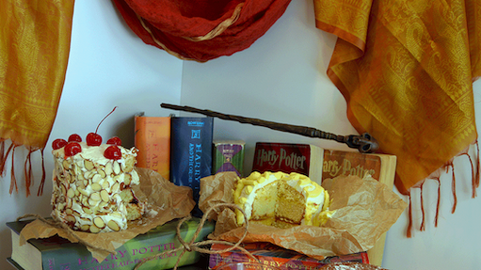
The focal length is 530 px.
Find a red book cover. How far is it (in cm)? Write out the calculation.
Location: (280, 260)
Endpoints: (210, 254), (368, 262)
Size in pixels = √((368 − 210)² + (262 − 254)²) = 158 px
Physical size ≈ 18.6 cm
Distance from the camera = focal length × physical size ÷ size in pixels = 530 × 18.6 ÷ 158 = 62.4 cm
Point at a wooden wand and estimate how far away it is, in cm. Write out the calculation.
Location: (309, 132)
Endpoints: (160, 103), (378, 147)
Size in pixels = √((378 − 160)² + (147 − 103)²) = 222 px
Physical size ≈ 31.2 cm
Distance from the camera = focal length × physical size ÷ size in pixels = 530 × 31.2 ÷ 222 = 74.5 cm
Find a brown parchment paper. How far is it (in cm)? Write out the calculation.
Location: (313, 241)
Endpoints: (200, 207), (396, 218)
Size in pixels = √((396 − 200)² + (218 − 207)²) = 196 px
Physical size ≈ 24.4 cm
Distance from the camera = focal length × physical size ÷ size in pixels = 530 × 24.4 ÷ 196 = 66.0 cm
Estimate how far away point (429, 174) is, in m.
0.711
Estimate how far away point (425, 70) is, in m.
0.690
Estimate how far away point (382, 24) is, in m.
0.716
